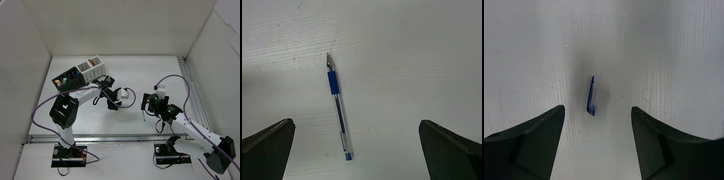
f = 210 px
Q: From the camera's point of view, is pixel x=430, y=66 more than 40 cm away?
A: no
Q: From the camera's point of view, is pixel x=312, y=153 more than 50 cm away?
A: no
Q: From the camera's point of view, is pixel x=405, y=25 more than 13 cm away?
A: yes
